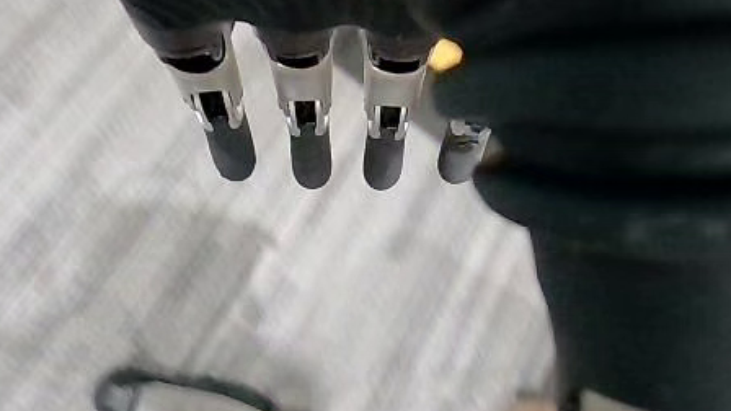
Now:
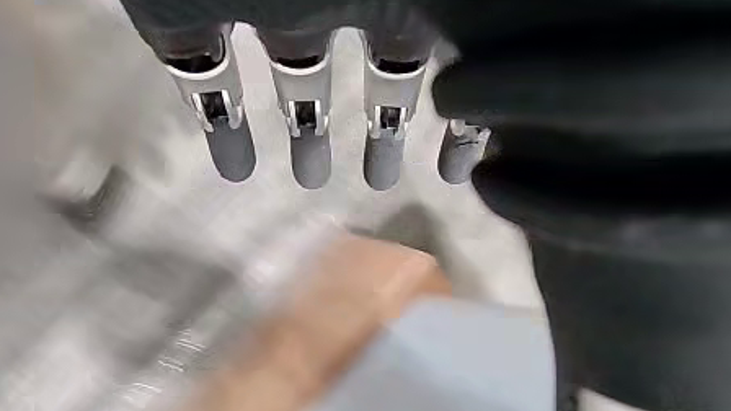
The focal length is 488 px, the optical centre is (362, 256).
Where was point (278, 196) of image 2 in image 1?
[421, 392]
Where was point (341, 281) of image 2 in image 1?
out of view
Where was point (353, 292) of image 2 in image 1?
out of view
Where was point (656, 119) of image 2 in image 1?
on the gripper
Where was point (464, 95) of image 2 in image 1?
on the gripper
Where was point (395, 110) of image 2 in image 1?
on the gripper
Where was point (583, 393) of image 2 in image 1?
on the gripper
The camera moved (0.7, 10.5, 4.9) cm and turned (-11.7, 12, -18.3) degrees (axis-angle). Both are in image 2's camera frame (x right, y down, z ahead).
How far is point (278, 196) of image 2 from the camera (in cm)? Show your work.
Same point in image 1: (421, 392)
Lens distortion: small
With the camera's turn undone = (421, 392) rotated by (11.7, -12, 18.3) degrees = (291, 286)
Parallax in y = 286 - 196 = 90 px
Pixels from centre = 286 - 256 = 30 px
Depth = (focal length * move down - pixels from centre * move ahead) / parallax = (488 * 10.5 - 30 * 4.9) / 90 = (5124 - 147) / 90 = 4977 / 90 = 55.3 cm
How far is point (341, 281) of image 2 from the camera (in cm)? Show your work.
Same point in image 1: out of view, so can't triangulate
Depth by eye ≈ 55.5 cm
